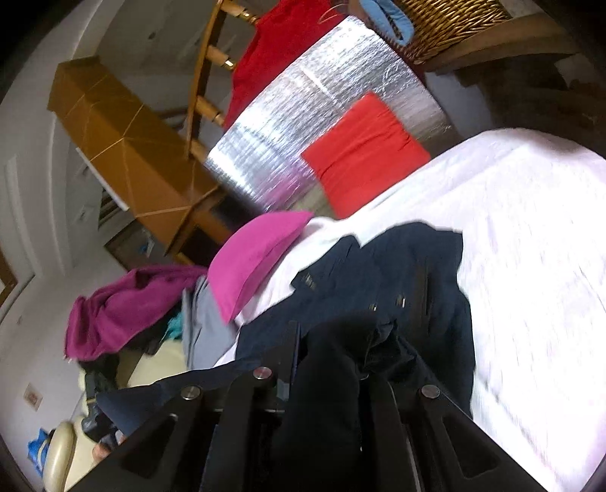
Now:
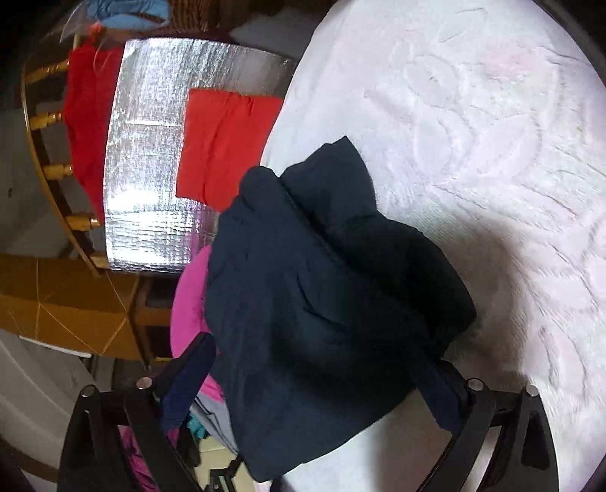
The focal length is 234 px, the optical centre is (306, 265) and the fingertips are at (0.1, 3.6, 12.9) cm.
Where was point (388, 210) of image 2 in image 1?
[459, 281]
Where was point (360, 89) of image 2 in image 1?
[486, 211]
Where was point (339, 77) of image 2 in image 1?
[480, 191]
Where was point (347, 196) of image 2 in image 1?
[445, 261]
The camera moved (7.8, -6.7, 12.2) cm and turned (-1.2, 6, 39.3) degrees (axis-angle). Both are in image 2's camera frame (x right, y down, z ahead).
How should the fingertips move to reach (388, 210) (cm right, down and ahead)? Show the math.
Same point in image 1: (459, 281)
Lens distortion: too large to triangulate
Depth ≈ 13.6 cm
Right of the camera ≈ 5.0 cm
Down from the camera ≈ -3.4 cm
Offset = (right, down, depth) − fingertips = (5.0, -3.4, 13.6) − (0.1, 3.6, 12.9) = (4.9, -7.0, 0.7) cm
Would closing now pinch that exact spot? no
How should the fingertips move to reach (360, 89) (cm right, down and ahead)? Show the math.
Same point in image 1: (486, 211)
Lens distortion: too large to triangulate
Depth ≈ 16.1 cm
Right of the camera ≈ 4.8 cm
Down from the camera ≈ -15.9 cm
Offset = (right, down, depth) − fingertips = (4.8, -15.9, 16.1) − (0.1, 3.6, 12.9) = (4.7, -19.5, 3.2) cm
Would closing now pinch that exact spot? no
